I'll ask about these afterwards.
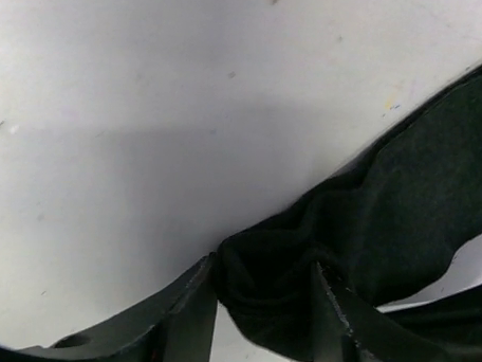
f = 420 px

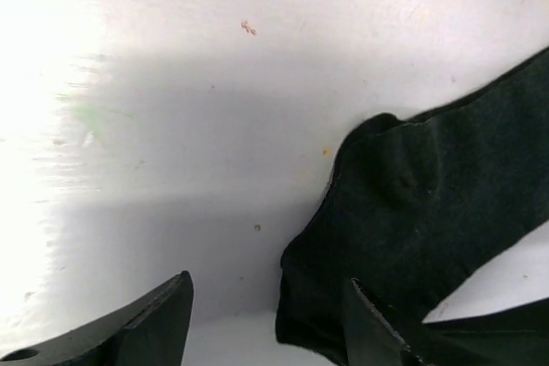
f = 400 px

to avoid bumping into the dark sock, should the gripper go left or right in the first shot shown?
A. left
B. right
A

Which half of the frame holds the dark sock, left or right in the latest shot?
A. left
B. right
B

